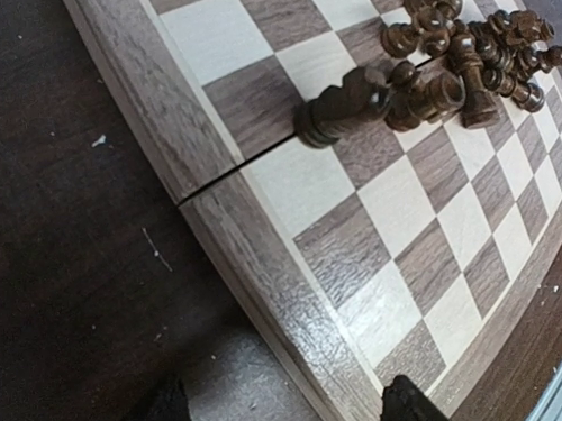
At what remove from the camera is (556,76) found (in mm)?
227

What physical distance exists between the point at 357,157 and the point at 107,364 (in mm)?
117

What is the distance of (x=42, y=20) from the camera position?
0.378 ft

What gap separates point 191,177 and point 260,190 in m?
0.022

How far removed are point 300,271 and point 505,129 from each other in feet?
0.480

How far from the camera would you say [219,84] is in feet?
0.381

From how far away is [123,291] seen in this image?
0.399 ft

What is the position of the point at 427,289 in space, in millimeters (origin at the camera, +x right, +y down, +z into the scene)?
(59, 32, 144)

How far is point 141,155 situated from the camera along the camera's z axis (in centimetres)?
12.9

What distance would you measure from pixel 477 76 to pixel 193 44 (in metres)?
0.128

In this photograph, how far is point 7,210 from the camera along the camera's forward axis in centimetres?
10.7

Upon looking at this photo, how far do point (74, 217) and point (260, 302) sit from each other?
6.9cm

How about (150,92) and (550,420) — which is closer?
(150,92)

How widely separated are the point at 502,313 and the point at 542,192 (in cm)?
8.3

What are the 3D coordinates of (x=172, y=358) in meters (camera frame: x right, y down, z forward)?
(-0.039, 0.054, 0.126)

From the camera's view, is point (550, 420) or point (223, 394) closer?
point (223, 394)

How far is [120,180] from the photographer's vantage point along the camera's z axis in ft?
0.410

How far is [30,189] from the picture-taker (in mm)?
111

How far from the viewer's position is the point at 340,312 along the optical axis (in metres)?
0.126

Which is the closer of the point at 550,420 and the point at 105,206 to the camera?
the point at 105,206

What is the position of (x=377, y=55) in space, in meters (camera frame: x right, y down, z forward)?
(0.040, -0.064, 0.145)
